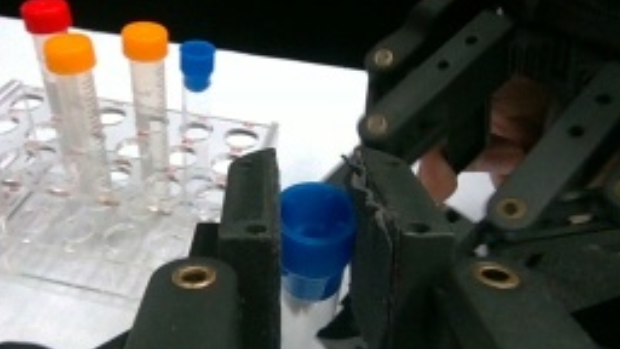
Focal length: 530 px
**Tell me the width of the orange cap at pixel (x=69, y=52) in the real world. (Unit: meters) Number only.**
0.020

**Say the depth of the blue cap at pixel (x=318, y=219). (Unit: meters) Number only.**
0.092

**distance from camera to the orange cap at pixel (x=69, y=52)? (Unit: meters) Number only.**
0.224

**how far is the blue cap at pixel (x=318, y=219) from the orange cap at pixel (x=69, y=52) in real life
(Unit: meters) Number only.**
0.173

